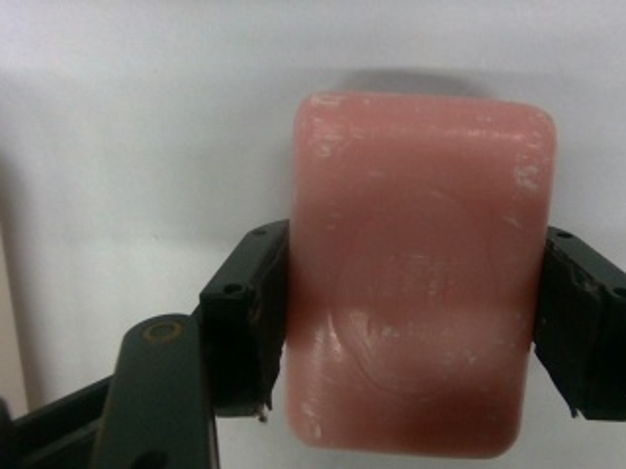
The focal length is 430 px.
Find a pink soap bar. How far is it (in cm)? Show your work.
Position in the image: (425, 169)
Opposite edges: (290, 266), (536, 282)
Apparent size = sqrt((536 - 290)**2 + (282 - 266)**2) = 247 px
Physical size ~ 4.4 cm
Depth = focal length * physical size / apparent size = 430 * 4.4 / 247 = 7.7 cm
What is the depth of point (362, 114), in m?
0.072
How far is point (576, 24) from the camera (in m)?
0.106
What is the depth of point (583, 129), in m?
0.111
